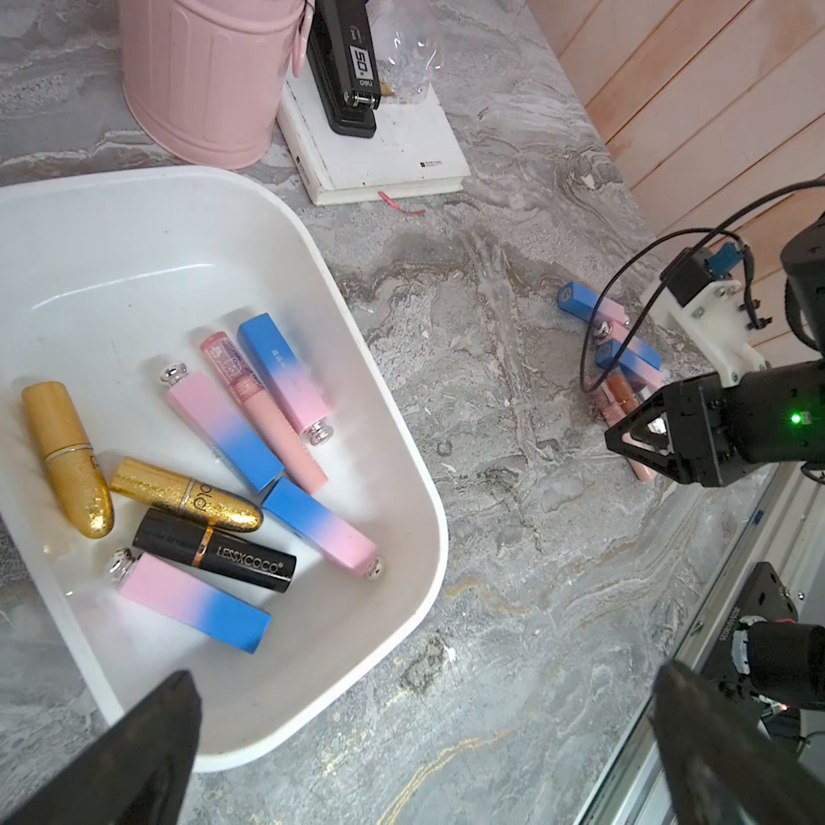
lateral correction for the storage box at (101, 272): left
the storage box at (101, 272) distance along gripper axis (centimetres): 19.5
